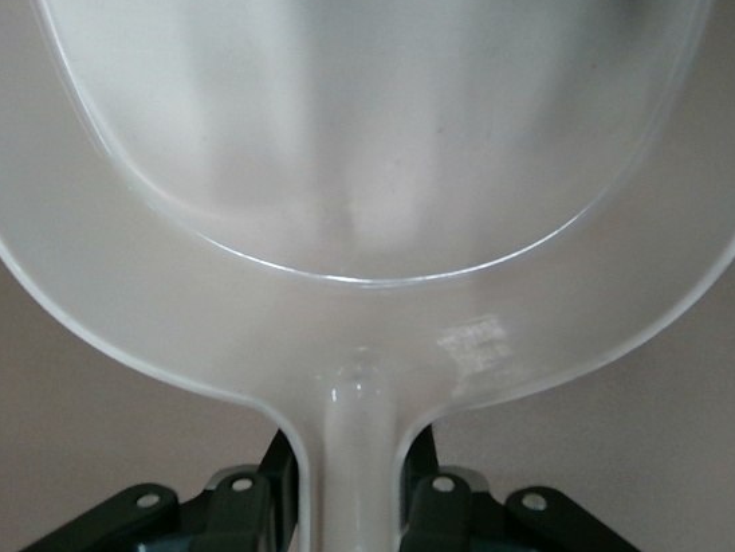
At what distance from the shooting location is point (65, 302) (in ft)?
0.45

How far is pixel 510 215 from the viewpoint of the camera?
0.17 metres

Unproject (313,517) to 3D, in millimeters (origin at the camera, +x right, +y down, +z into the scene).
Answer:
(-14, 62, 135)

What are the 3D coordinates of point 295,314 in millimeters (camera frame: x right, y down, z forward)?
(-23, 13, 171)

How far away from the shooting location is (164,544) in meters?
0.11

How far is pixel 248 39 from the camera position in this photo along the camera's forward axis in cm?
16.4

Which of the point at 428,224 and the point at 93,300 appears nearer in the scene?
the point at 93,300

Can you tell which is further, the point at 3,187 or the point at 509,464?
the point at 509,464

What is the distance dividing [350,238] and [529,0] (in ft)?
0.31

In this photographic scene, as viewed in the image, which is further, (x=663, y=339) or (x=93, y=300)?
(x=663, y=339)

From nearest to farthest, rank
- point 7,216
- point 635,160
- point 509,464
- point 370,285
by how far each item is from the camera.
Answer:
point 7,216, point 635,160, point 370,285, point 509,464

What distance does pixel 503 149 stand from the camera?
16.8cm

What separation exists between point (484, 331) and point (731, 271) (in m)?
0.10

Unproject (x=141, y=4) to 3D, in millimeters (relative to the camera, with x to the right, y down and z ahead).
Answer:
(-71, -85, 163)

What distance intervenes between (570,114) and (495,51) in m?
0.03

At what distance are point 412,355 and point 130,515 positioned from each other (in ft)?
0.27

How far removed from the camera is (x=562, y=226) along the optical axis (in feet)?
0.56

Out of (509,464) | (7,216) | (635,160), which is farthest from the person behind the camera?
(509,464)

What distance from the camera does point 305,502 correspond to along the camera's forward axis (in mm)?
136

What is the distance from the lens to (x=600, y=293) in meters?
0.14

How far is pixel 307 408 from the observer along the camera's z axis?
145mm

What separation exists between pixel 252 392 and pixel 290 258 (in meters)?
0.06

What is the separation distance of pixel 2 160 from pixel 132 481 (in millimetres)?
151
